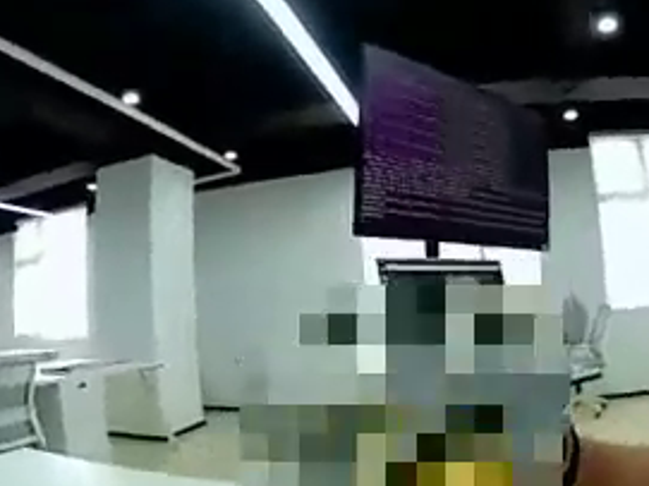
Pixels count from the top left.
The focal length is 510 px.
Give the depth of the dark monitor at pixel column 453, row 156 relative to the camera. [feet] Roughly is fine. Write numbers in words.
Three feet
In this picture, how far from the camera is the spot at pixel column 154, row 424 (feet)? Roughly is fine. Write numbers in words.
Thirteen feet
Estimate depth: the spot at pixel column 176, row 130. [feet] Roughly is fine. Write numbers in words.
Fourteen feet
